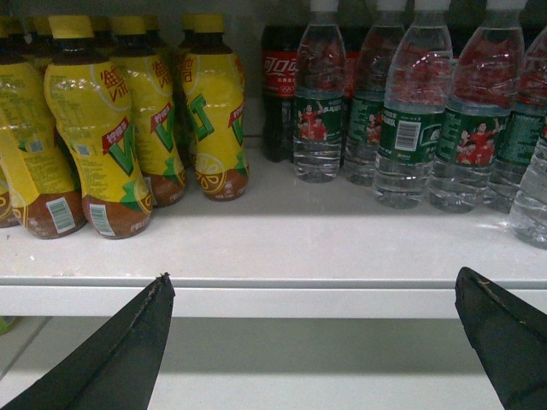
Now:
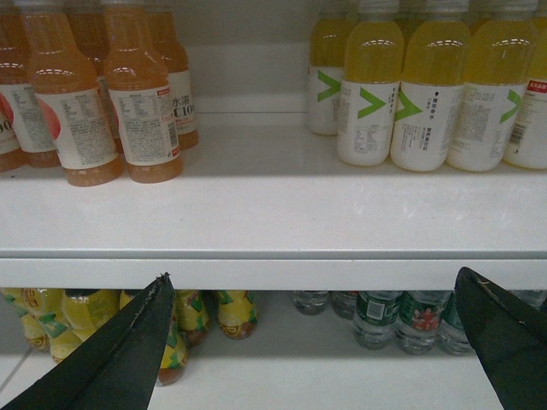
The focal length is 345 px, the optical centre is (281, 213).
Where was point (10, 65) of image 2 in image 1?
out of view
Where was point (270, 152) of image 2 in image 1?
out of view
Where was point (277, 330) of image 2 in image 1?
[274, 195]
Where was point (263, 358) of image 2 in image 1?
[256, 217]
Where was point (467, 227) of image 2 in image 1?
out of view
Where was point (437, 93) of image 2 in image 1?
out of view
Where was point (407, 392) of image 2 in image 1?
[452, 245]
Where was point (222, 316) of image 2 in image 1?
[201, 161]
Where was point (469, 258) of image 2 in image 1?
out of view
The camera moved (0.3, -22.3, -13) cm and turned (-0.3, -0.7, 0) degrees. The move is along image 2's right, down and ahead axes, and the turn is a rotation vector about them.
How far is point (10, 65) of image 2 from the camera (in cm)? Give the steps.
In image 1: out of view, so can't triangulate
Depth by eye ≈ 38.1 cm
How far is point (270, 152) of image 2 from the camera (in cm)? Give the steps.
In image 1: out of view, so can't triangulate
Depth by eye ≈ 47.5 cm
